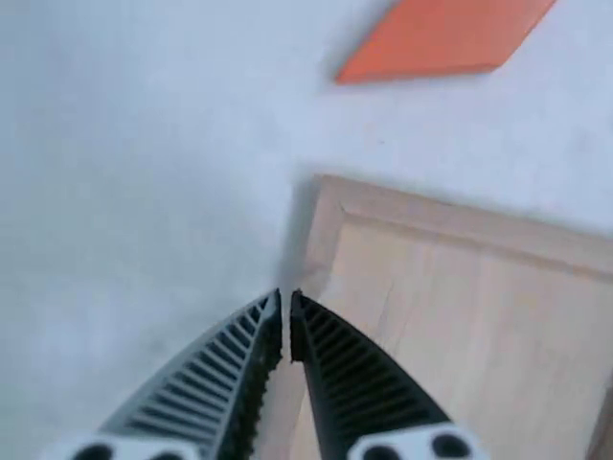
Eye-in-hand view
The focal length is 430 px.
Along the camera's viewing axis, the spot at pixel (351,146) is 13.3 cm out.
As far as I can tell, the spot at pixel (27,64) is 12.9 cm from the camera.
The estimated depth of the spot at pixel (487,129) from the camera is 13.3 cm.
Along the camera's viewing axis, the spot at pixel (359,240) is 13.6 cm out.
The estimated depth of the spot at pixel (135,385) from the camera is 14.0 cm.
The distance between the lens and the spot at pixel (68,75) is 13.0 cm.
